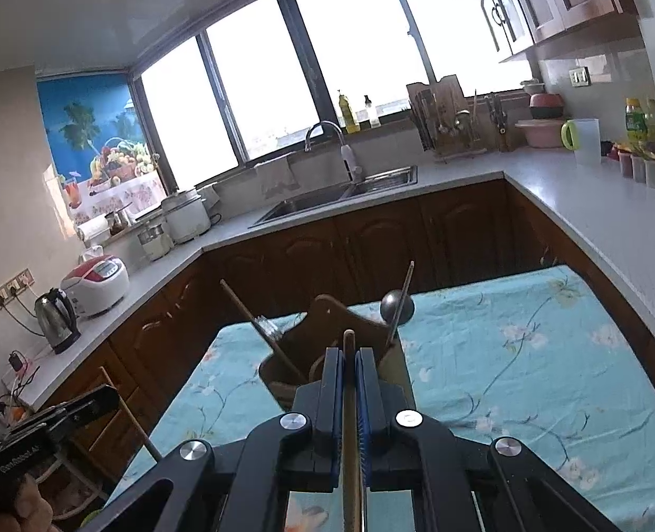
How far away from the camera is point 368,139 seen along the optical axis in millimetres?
1668

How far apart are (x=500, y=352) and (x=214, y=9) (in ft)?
7.979

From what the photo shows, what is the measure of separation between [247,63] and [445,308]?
2.019m

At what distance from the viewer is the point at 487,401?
1.114 ft

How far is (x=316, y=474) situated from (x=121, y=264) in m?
1.467

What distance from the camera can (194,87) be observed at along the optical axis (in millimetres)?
1917

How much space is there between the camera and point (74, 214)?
1453 mm

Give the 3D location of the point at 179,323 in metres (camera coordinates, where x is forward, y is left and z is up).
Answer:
(1.332, 0.666, -0.252)

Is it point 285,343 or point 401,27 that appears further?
point 401,27

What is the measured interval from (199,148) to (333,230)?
140.9 cm

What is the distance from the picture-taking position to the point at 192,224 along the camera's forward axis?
184.3cm

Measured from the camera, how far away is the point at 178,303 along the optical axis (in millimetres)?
1360

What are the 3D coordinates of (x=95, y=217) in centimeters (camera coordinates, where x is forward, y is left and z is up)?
(161.0, 142.6, 30.3)

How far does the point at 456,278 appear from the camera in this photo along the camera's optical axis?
128.7cm

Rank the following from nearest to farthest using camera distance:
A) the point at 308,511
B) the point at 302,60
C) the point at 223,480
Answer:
the point at 223,480 → the point at 308,511 → the point at 302,60

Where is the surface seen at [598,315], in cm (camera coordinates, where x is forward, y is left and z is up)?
(36.4, -41.2, -7.3)

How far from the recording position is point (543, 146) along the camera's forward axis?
1186mm

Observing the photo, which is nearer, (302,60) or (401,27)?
(401,27)

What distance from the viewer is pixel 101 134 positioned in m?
1.671

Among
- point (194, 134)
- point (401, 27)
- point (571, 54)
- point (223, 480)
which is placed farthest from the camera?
point (194, 134)

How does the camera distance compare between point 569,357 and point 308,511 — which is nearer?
point 308,511

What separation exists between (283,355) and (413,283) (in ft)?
3.529

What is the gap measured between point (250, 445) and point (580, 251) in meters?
0.684
